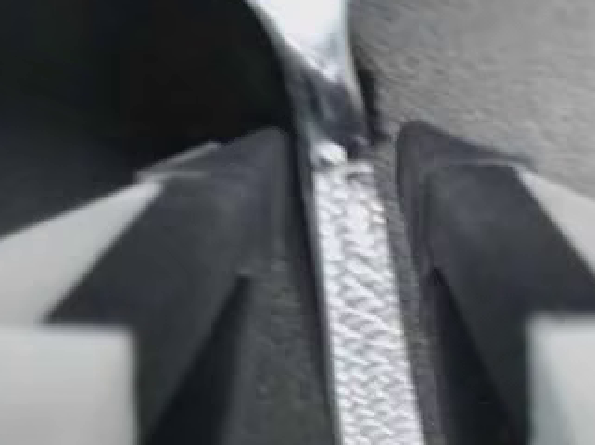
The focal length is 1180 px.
the surface at 321,89 or the surface at 277,340 nearer camera = the surface at 321,89
farther of the surface at 271,56 and the surface at 254,431 = the surface at 254,431
the surface at 160,6 z distance from camera = 14.5 centimeters
